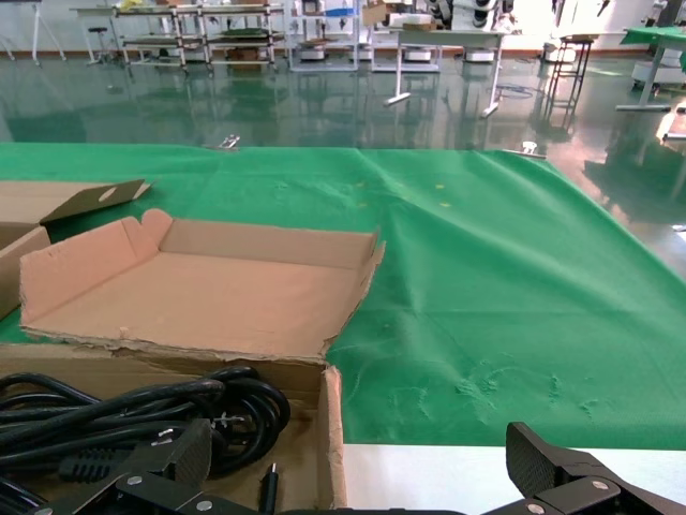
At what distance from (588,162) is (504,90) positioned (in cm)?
154.4

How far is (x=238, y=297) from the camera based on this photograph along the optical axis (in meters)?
0.36

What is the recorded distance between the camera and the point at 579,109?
127.37 inches

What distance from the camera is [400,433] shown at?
0.857 ft

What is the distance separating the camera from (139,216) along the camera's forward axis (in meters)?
0.53

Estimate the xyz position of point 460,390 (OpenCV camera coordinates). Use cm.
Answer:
(7.9, 8.9, 28.8)

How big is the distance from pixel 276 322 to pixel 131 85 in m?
4.60

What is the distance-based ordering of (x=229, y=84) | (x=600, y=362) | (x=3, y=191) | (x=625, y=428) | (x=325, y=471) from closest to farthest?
(x=325, y=471) < (x=625, y=428) < (x=600, y=362) < (x=3, y=191) < (x=229, y=84)

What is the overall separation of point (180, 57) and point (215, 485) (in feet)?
17.26

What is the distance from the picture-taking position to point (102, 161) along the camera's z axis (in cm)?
68.5

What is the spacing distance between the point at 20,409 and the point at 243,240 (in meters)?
0.24

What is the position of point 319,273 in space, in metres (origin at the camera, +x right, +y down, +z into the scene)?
(-0.024, 0.013, 0.398)

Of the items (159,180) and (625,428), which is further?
(159,180)

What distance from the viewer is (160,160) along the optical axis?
686mm

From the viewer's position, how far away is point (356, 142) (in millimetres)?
2792

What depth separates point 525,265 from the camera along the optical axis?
16.09 inches

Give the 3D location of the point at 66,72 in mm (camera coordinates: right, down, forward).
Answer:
(-2997, -2016, 4470)

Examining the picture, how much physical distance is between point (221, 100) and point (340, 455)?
385.3 cm

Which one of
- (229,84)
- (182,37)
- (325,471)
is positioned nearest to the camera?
(325,471)

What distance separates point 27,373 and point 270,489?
0.622 feet

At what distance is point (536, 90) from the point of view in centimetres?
365.8

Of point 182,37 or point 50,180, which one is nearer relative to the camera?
point 50,180

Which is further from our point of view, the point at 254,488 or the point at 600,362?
the point at 600,362
